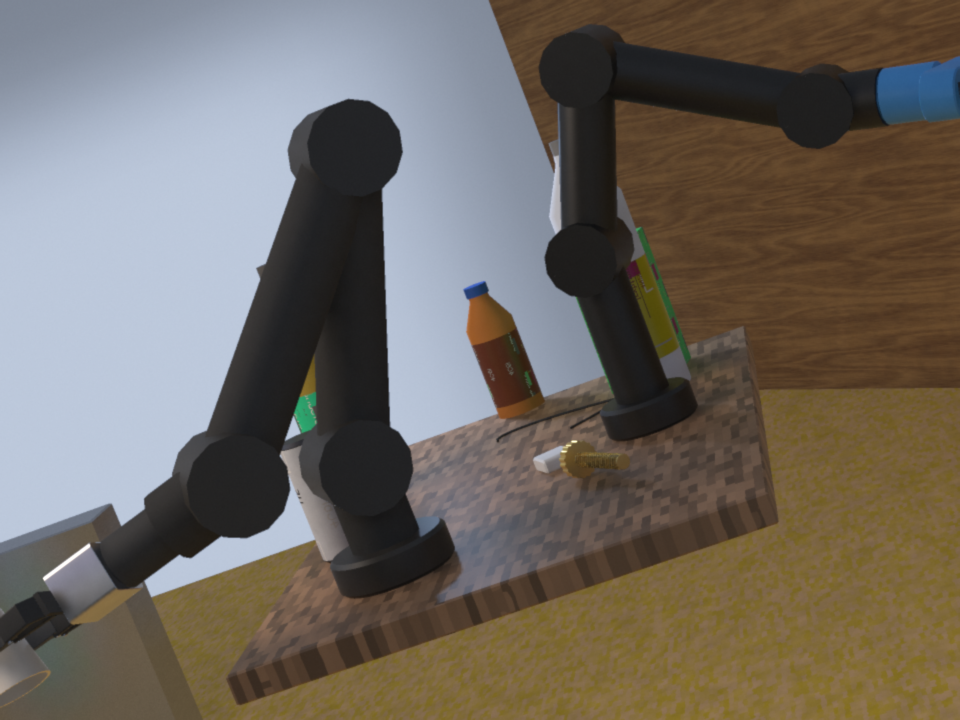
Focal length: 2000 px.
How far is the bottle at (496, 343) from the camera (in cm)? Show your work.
Physical span: about 17.1 cm
Edges: (474, 284), (523, 412)
Span in pixels = sqrt((523 - 474)^2 + (412 - 284)^2) = 137 px
Distance = focal length * physical span / span in pixels = 2000 * 17.1 / 137 = 249.6 cm
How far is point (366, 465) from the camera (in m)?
1.85
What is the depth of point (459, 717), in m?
4.55
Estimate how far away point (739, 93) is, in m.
2.03
